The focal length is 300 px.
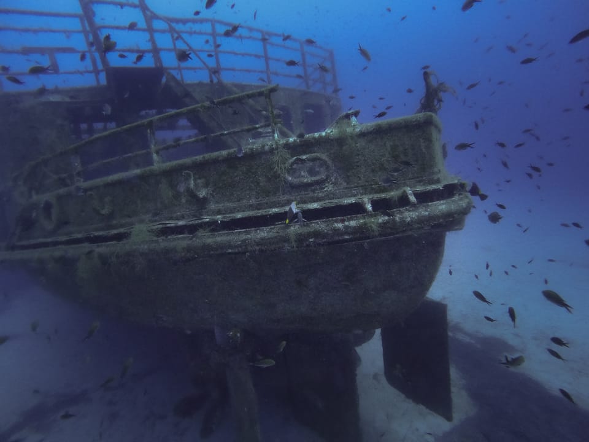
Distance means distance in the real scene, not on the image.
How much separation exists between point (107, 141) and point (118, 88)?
2.54 metres

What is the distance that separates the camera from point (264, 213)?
322 centimetres

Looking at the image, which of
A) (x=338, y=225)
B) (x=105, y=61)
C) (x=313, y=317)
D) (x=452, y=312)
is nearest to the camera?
(x=338, y=225)

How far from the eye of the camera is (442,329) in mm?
4629

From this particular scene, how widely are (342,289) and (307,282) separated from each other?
41 cm

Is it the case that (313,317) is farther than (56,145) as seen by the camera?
No

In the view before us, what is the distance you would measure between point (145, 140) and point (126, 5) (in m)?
3.98

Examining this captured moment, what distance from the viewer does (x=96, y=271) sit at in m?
3.99

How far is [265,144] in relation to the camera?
3453mm

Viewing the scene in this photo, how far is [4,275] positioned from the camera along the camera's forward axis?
11188 millimetres

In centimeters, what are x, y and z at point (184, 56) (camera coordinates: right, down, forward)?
(-246, -366, 659)

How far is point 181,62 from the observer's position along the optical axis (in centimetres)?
763

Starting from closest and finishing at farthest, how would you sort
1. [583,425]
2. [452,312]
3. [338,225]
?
1. [338,225]
2. [583,425]
3. [452,312]

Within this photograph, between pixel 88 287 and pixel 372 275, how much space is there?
4160 mm

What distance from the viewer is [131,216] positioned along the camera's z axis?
4078mm

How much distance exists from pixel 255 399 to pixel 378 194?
327cm

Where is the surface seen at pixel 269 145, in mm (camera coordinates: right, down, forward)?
(-298, -887, 3459)

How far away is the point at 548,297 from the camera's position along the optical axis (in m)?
3.99

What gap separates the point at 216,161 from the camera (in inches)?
142

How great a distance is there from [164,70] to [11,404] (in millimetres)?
7821

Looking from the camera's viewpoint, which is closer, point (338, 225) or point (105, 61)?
point (338, 225)

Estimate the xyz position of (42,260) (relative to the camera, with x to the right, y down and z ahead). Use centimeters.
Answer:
(-392, 62, 459)

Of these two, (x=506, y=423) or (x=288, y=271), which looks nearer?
(x=288, y=271)
